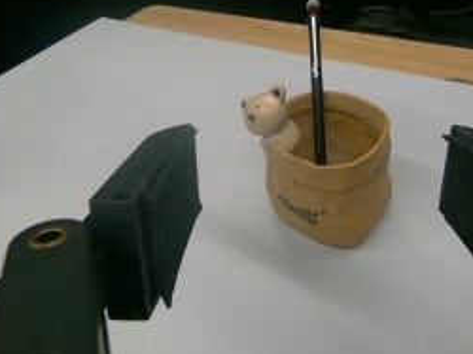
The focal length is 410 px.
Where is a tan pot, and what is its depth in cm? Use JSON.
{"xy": [328, 199], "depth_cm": 23.8}
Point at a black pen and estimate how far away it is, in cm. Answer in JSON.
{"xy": [320, 152], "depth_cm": 26.8}
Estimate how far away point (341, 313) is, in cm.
23.9
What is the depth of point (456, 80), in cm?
42.5
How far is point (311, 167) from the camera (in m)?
0.227
